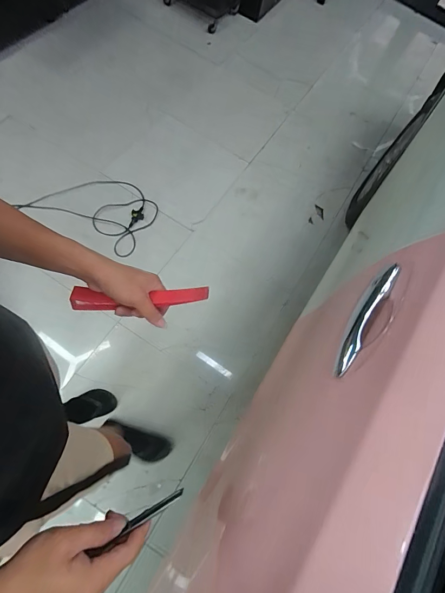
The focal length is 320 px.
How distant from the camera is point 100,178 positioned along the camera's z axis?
1.732 m

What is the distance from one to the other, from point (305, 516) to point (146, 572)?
600 mm

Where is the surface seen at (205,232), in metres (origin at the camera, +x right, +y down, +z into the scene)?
(-0.091, -0.352, 1.786)

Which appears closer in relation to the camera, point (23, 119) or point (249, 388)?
point (249, 388)

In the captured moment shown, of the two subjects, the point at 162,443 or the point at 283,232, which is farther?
the point at 283,232

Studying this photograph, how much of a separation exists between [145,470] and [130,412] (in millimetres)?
223

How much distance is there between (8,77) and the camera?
5.607ft

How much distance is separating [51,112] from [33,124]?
148mm

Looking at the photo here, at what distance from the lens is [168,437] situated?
4.227 ft

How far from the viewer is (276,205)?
6.093 feet

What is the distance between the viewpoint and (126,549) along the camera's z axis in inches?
13.27

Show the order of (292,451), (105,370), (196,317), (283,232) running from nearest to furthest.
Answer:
(292,451) → (105,370) → (196,317) → (283,232)

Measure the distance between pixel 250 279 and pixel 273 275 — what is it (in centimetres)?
12.1

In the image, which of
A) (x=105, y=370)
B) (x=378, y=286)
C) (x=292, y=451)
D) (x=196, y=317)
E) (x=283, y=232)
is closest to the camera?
(x=378, y=286)

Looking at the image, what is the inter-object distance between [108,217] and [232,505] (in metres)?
1.357

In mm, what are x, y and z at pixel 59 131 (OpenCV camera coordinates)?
(-905, -920, 1798)

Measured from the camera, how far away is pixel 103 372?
4.420ft

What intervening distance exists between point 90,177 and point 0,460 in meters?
1.630

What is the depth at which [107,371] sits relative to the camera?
135.3 cm

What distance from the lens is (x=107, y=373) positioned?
1.350 meters

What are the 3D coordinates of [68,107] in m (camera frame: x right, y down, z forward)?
(-0.902, -1.107, 1.892)

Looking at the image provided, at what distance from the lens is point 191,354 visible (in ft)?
4.770

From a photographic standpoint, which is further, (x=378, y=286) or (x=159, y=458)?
(x=159, y=458)
